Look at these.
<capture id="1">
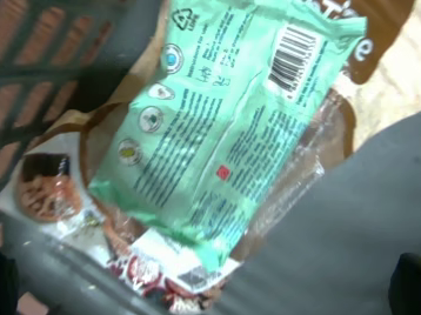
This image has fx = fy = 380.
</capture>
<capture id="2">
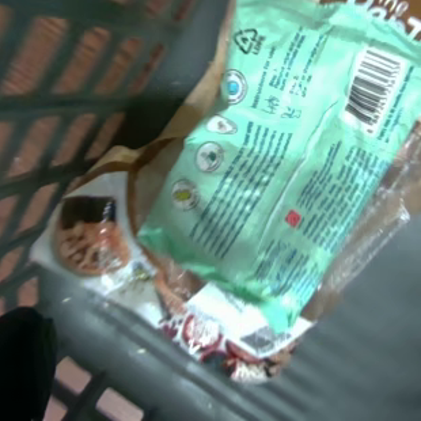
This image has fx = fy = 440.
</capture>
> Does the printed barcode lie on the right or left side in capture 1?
Right
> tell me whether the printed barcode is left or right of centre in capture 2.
Right
